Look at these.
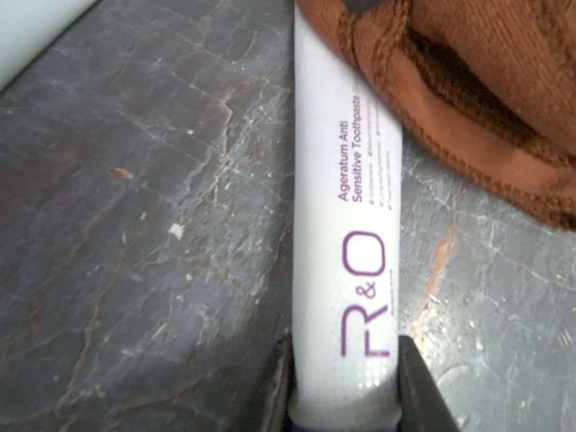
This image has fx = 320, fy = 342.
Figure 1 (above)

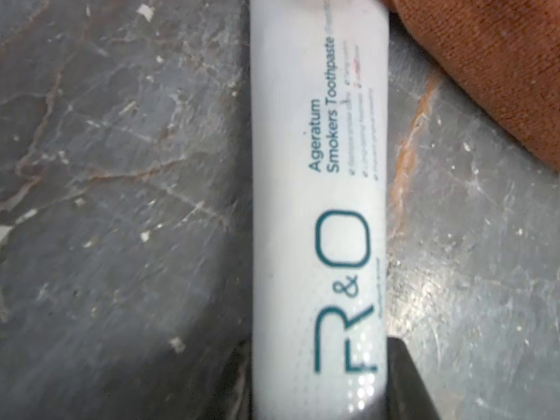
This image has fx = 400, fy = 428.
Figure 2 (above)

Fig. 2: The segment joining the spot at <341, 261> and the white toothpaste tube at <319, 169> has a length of 0.020 m.
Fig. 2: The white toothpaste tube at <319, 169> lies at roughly 0.089 m from the camera.
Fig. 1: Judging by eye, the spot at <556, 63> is 0.079 m from the camera.
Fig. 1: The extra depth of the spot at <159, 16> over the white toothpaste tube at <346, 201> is 0.030 m.
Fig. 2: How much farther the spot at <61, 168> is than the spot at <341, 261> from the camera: 0.021 m.
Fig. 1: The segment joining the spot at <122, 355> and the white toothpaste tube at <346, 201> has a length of 0.076 m.
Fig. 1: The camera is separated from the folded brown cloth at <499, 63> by 0.087 m.
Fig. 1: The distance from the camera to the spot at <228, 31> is 0.124 m.
